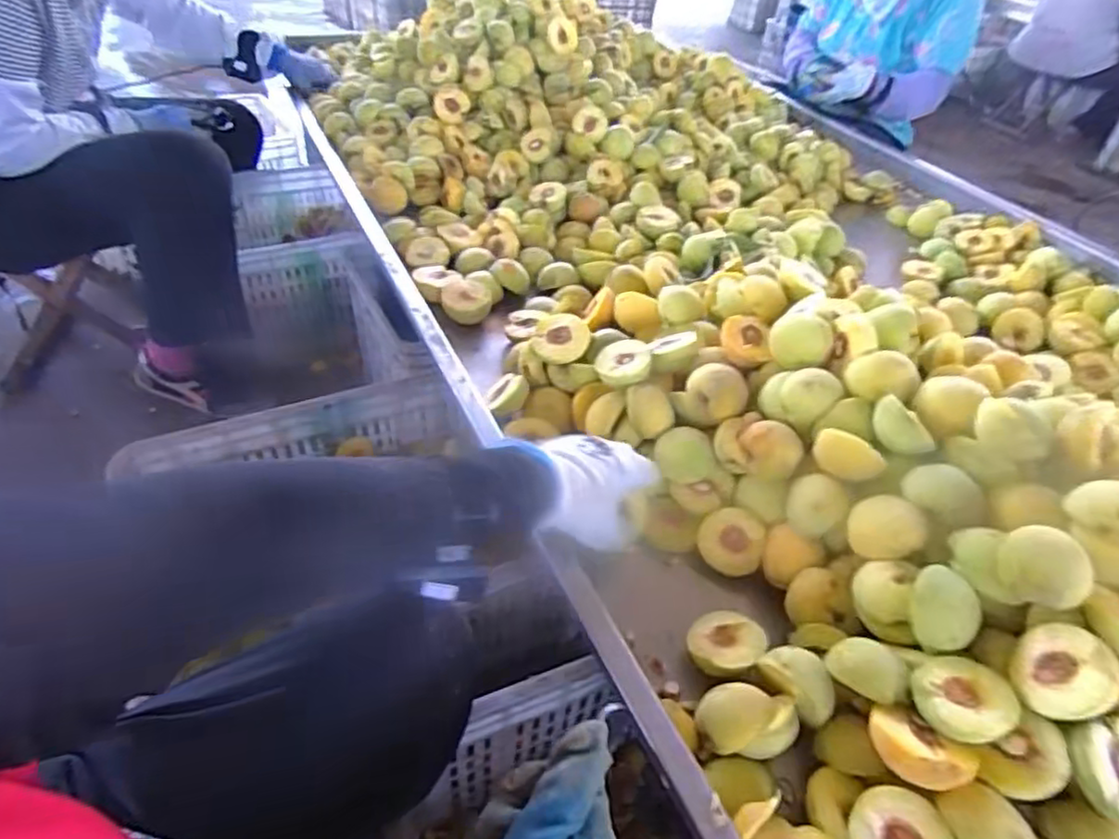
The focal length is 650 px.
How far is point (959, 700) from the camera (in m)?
0.42
